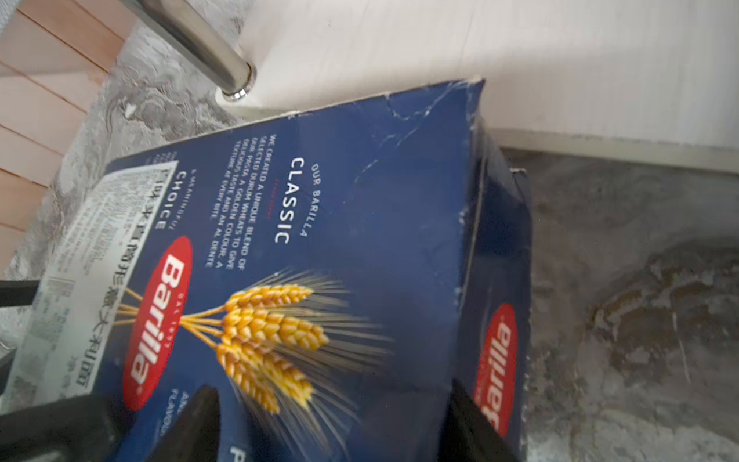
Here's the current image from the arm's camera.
Who's closer to the camera, pixel (x=348, y=106) or pixel (x=49, y=274)?
pixel (x=348, y=106)
Who's closer to the camera, pixel (x=539, y=273) or pixel (x=293, y=450)?
pixel (x=293, y=450)
Who's closer to the camera, pixel (x=415, y=49) or pixel (x=305, y=307)?
pixel (x=305, y=307)
Work out how far pixel (x=413, y=344) is from the camera's viewpoint.
85 millimetres
Pixel (x=49, y=274) is how far from pixel (x=293, y=450)?
148 millimetres
Distance from pixel (x=415, y=49) to pixel (x=413, y=344)?
169 millimetres
How far are pixel (x=348, y=106) and pixel (x=539, y=273) from each other?
148 millimetres
